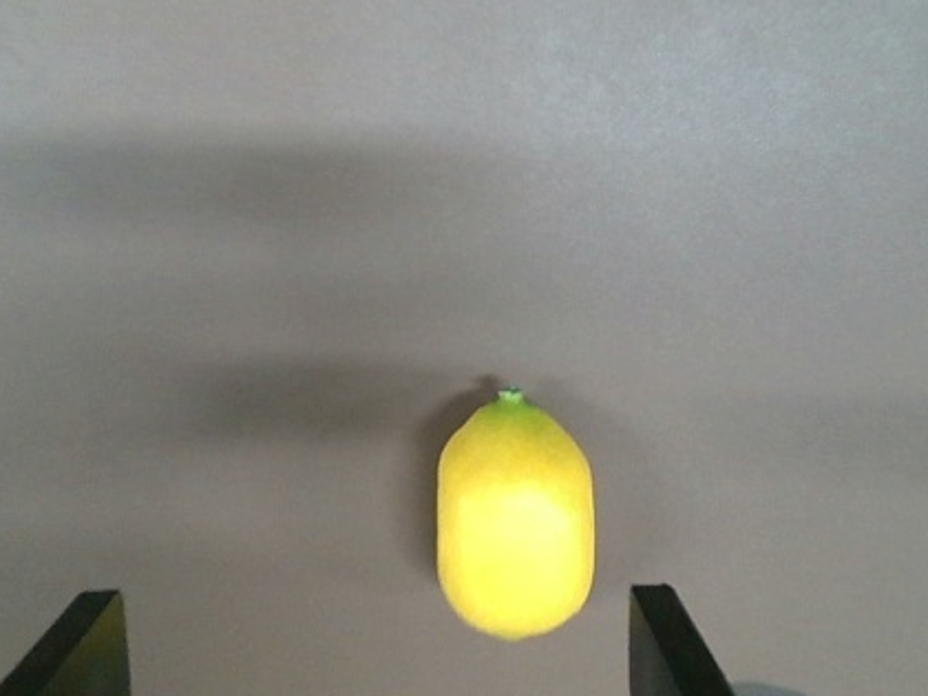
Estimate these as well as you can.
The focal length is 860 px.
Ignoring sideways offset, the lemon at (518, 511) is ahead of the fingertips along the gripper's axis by 114 millimetres.
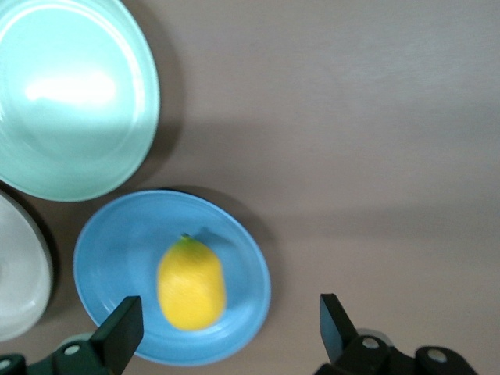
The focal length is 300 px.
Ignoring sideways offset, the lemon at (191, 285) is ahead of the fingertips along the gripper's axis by 97 millimetres.
